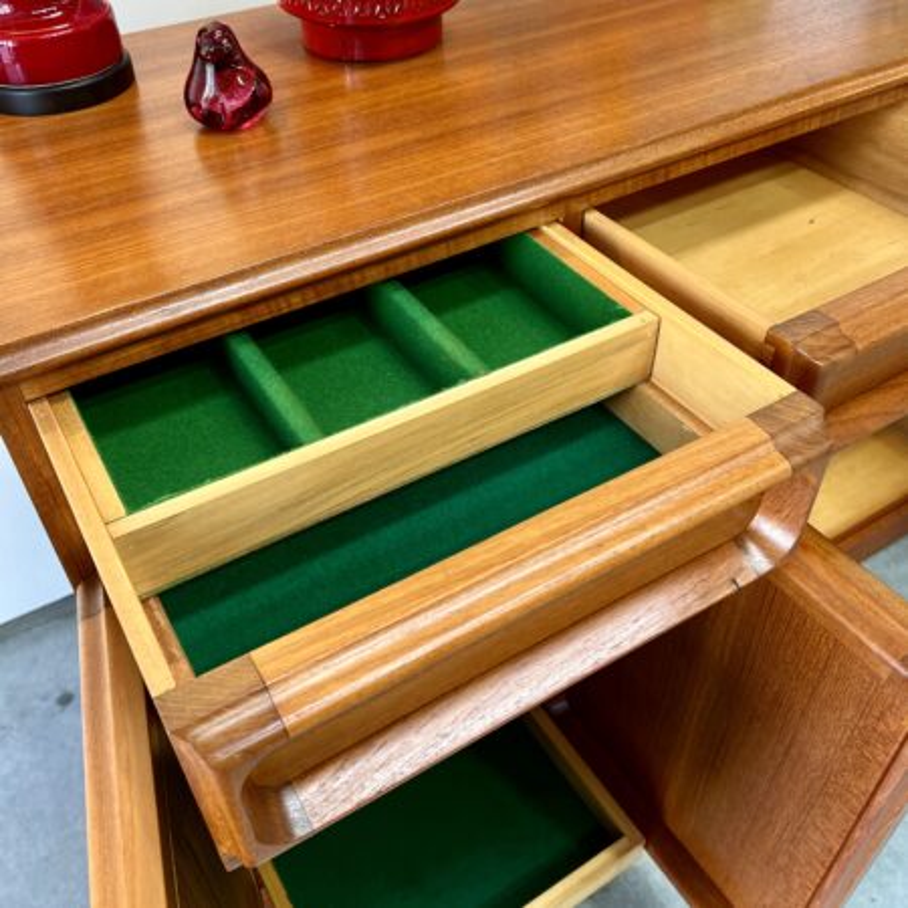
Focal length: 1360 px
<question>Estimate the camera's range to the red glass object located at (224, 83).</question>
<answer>1023 mm</answer>
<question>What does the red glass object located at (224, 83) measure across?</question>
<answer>59 mm</answer>
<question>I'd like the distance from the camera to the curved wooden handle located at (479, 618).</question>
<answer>770 mm</answer>
